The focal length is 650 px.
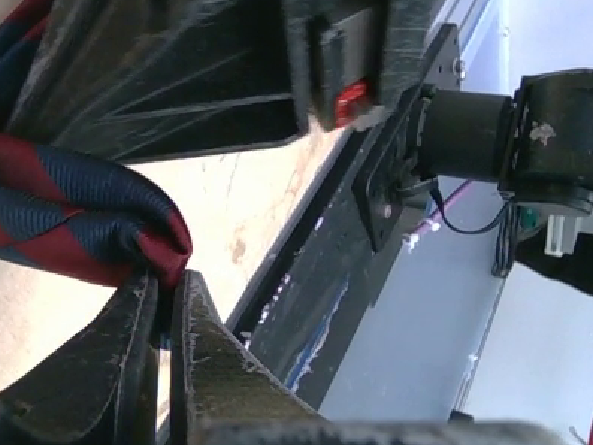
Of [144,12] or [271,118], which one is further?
[271,118]

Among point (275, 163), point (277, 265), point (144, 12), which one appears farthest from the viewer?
point (277, 265)

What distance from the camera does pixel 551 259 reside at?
1.52 m

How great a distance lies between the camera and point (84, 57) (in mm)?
136

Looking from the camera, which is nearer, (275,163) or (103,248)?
(103,248)

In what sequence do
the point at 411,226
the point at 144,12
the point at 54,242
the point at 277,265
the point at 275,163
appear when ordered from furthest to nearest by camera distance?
the point at 411,226, the point at 277,265, the point at 275,163, the point at 54,242, the point at 144,12

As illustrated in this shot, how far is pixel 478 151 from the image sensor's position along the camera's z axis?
451mm

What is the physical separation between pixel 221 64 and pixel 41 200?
0.05 metres

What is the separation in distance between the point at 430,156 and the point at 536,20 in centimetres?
33.0

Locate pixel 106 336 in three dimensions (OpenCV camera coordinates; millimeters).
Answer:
(-29, 17, 97)

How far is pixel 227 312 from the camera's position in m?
0.32

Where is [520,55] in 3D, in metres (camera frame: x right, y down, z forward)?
(0.245, -0.185, 0.741)

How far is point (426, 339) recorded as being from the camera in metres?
0.65

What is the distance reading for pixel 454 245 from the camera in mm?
688

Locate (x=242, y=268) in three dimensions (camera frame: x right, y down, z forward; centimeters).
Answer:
(-2.7, 2.2, 32.3)

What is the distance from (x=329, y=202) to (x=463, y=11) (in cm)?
27.9

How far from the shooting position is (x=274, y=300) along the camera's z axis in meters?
0.35

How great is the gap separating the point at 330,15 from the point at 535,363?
8.335ft

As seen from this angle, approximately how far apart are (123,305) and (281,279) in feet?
0.82

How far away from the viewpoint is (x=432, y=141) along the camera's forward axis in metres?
0.46

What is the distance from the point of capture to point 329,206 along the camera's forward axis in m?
0.40

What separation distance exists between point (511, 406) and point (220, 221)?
2.28 metres

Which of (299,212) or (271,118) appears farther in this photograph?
(299,212)
